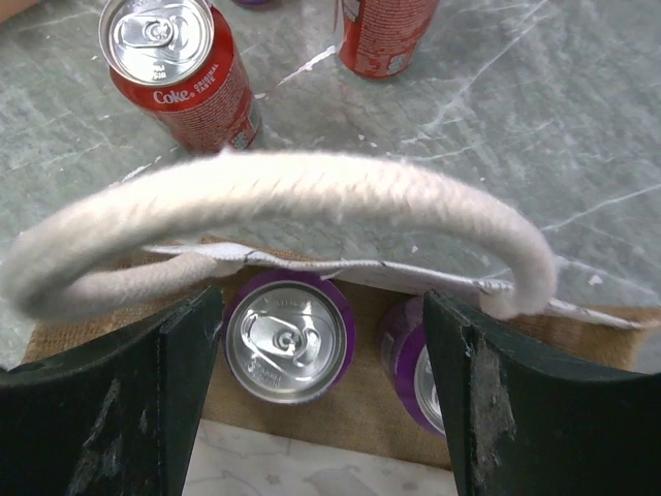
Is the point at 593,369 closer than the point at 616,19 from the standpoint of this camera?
Yes

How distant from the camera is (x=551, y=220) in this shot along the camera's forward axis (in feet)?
1.014

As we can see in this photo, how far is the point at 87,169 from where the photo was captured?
0.976 ft

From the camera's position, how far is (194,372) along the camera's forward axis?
116 millimetres

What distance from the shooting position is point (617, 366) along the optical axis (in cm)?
14.7

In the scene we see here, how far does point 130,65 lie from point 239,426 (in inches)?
9.25

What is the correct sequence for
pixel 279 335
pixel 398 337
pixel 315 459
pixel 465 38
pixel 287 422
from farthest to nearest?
1. pixel 465 38
2. pixel 287 422
3. pixel 315 459
4. pixel 398 337
5. pixel 279 335

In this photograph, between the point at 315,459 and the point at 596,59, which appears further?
the point at 596,59

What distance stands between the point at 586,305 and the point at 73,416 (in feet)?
1.098

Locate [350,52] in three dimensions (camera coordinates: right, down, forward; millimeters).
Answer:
(8, -133, 278)

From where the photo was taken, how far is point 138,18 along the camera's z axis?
191 mm

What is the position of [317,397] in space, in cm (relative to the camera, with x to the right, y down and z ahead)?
(-0.9, 6.8, 18.2)

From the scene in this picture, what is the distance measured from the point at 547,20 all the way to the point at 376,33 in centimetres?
17.0

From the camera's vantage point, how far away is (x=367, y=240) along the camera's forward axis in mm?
302

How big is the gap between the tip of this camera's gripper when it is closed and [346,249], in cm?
15.2

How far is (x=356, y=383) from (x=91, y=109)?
28.3cm

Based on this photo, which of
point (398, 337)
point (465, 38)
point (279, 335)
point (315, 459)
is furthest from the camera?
point (465, 38)

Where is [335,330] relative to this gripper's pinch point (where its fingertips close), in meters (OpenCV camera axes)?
(0.002, 0.022, 0.035)

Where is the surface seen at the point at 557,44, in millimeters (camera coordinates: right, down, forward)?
(174, -159, 320)

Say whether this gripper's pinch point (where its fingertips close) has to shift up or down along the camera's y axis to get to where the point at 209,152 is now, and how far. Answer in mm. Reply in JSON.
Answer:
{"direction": "up", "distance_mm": 80}

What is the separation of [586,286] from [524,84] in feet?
0.537

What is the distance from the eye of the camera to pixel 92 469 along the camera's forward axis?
2.75 inches

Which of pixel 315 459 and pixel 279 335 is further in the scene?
pixel 315 459

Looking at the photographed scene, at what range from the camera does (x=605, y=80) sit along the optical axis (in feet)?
1.047

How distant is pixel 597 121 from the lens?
316 millimetres

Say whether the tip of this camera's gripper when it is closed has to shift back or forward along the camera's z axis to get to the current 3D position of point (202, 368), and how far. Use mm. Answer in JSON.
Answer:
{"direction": "back", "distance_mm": 26}

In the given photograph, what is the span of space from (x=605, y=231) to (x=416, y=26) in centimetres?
21.1
